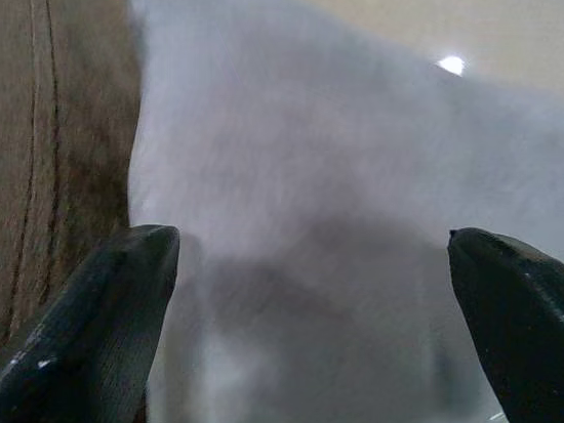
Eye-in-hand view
lens-to-pillow at (303,188) distance: 124 mm.
lens-to-spot at pixel (238,144) distance: 133 mm.
lens-to-spot at pixel (254,143) distance: 133 mm.
